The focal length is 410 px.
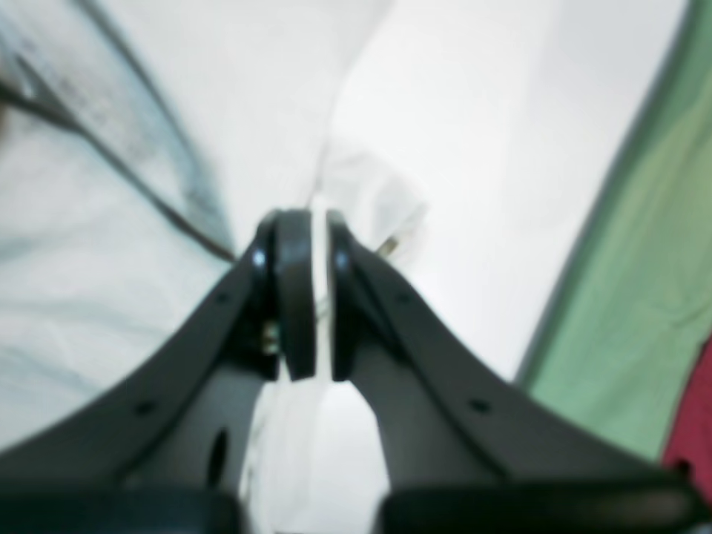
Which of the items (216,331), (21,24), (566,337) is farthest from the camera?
(566,337)

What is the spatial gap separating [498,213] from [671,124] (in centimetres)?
15.0

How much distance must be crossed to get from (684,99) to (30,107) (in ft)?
1.245

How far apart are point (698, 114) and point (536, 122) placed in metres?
0.147

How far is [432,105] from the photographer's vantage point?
0.216 meters

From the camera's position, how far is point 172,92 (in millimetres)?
169

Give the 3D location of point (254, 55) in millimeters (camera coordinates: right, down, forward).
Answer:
(-46, -94, 178)

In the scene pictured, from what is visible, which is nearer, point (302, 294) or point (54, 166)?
point (302, 294)

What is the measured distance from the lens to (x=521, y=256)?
0.263 meters

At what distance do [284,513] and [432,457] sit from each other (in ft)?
0.681

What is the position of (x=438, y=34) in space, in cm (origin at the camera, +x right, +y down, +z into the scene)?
(4.1, -11.6, 20.7)

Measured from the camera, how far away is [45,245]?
16.3 centimetres

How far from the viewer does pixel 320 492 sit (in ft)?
0.780

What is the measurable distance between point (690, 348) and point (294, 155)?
0.372 metres

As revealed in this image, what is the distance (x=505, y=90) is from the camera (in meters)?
0.231

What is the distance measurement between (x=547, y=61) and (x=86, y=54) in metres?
0.231

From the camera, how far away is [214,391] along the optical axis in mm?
65

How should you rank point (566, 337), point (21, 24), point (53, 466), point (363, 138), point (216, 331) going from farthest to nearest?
point (566, 337), point (363, 138), point (21, 24), point (216, 331), point (53, 466)

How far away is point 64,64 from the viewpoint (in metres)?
0.150

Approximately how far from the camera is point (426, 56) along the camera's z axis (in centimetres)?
20.8

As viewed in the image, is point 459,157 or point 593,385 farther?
point 593,385

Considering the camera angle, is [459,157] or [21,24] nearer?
[21,24]

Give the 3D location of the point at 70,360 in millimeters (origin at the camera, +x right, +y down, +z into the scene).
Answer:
(-129, 42, 171)
